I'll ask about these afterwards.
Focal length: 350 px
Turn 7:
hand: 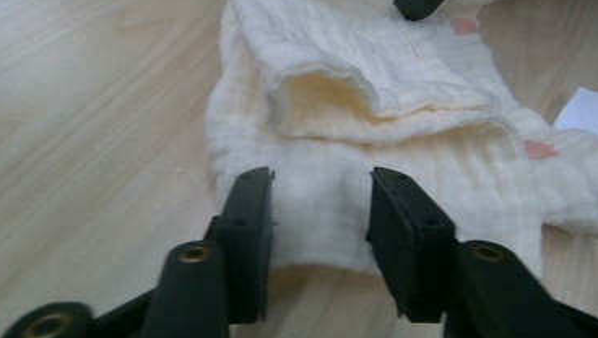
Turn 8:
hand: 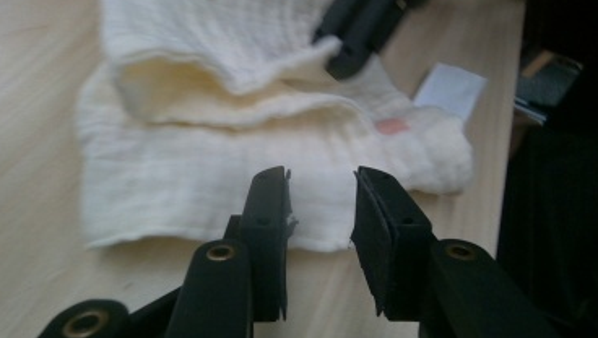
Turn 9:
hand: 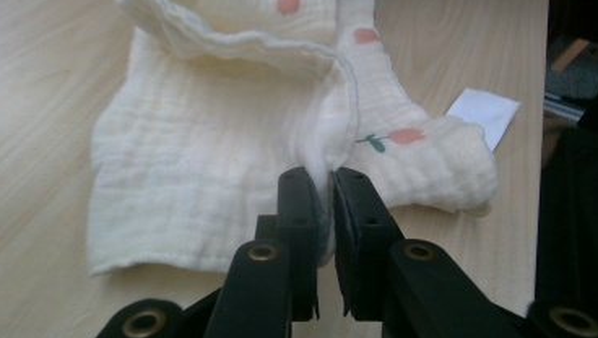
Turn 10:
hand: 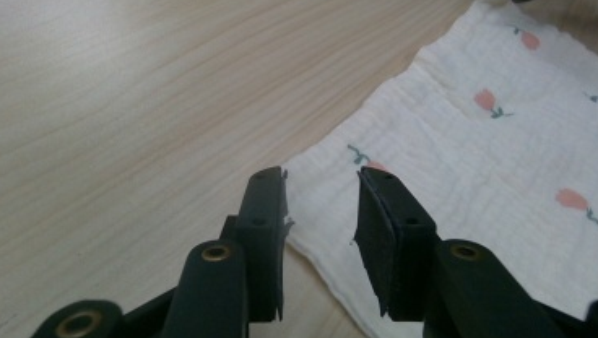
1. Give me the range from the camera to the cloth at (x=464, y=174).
19.0 centimetres
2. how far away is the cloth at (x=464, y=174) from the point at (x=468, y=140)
2.6 centimetres
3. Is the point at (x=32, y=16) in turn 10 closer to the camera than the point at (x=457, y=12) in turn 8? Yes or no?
Yes
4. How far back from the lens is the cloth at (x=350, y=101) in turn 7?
13.2 centimetres
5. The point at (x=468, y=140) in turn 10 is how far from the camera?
20.4 centimetres
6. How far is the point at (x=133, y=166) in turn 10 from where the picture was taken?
15.3 centimetres
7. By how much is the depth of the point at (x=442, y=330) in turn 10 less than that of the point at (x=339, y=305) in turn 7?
5.2 centimetres
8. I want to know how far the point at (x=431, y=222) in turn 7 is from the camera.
7.5 centimetres
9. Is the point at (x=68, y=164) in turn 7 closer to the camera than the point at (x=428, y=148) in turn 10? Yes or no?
Yes
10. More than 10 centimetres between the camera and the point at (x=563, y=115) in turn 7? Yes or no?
Yes
